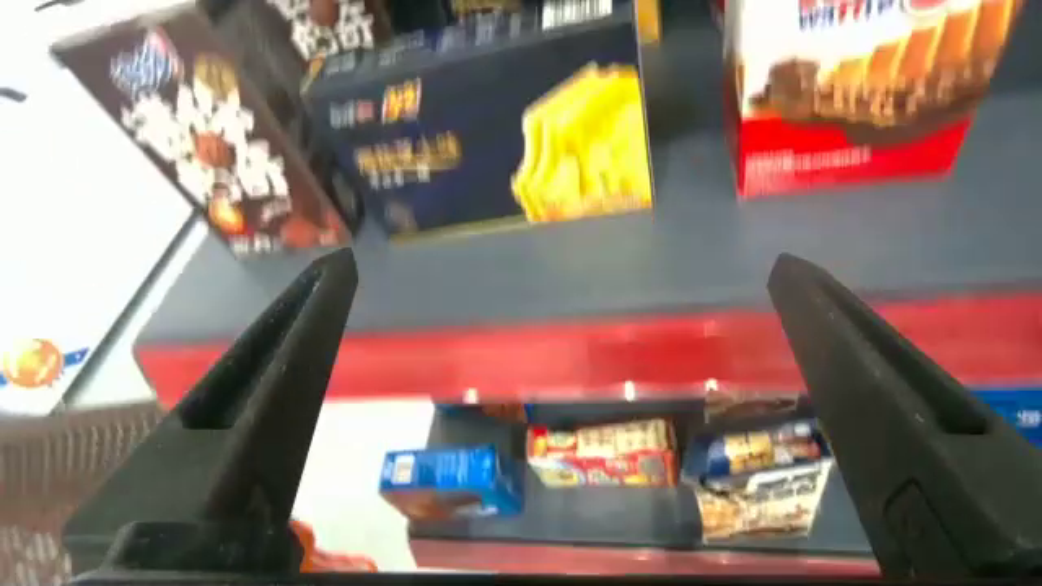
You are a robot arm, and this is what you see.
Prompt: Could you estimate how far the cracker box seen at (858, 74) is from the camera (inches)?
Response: 8.7 inches

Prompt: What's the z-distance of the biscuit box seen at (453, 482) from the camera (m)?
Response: 0.585 metres

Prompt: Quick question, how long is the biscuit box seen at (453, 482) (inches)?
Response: 6.4 inches

